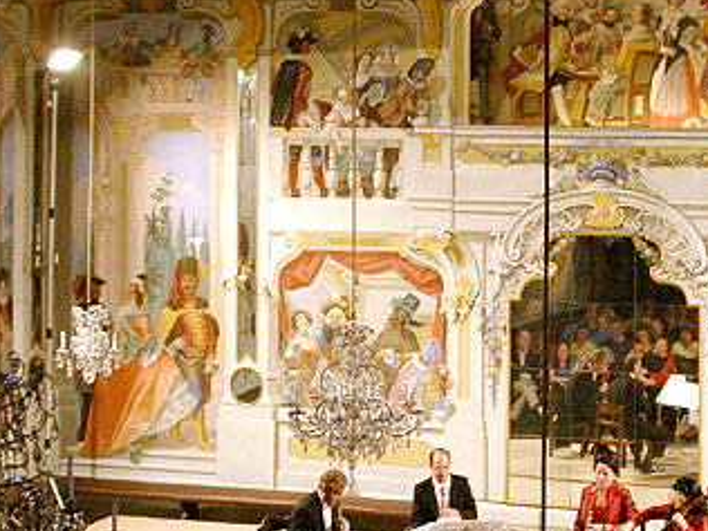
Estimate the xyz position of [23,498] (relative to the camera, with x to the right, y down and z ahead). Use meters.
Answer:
(-1.42, 1.00, 9.06)

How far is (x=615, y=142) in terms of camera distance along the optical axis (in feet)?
53.9

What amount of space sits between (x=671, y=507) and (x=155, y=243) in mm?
6112

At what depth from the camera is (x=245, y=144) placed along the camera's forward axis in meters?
17.4

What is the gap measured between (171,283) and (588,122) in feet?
12.4

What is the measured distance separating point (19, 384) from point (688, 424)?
27.0 feet

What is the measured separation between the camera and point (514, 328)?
663 inches

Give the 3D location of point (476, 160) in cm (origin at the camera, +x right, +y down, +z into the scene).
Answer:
(98, -85, 1675)

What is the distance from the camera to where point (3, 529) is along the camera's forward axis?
894 cm

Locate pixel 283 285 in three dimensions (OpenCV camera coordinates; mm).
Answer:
(-583, 168, 17354)

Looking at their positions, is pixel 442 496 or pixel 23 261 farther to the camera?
pixel 23 261

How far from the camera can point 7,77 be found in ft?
57.6

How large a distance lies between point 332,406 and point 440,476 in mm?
1444

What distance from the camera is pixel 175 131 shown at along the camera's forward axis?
57.8 ft

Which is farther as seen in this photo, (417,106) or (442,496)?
(417,106)

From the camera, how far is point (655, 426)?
54.7 feet

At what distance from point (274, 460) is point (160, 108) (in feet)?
10.2

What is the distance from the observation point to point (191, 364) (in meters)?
17.6

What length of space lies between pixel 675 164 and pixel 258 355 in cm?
382

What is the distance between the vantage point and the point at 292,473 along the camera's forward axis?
17.3 m

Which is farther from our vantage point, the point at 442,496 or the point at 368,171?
the point at 368,171
